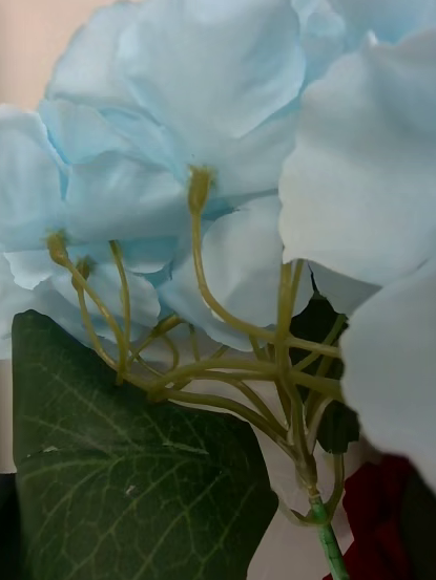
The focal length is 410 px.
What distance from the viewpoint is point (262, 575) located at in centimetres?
14.4

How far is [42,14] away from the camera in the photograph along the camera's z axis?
0.15m

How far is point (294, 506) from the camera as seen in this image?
5.68 inches

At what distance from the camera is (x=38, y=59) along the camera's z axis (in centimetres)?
14.8

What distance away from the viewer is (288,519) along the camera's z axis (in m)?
0.14

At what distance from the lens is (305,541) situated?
0.14 metres

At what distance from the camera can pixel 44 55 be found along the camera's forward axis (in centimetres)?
14.8

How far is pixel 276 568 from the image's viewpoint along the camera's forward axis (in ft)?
0.47

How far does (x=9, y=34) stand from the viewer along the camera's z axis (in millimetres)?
149

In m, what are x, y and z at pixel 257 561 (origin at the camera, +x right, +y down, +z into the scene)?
(0.014, 0.095, 0.144)
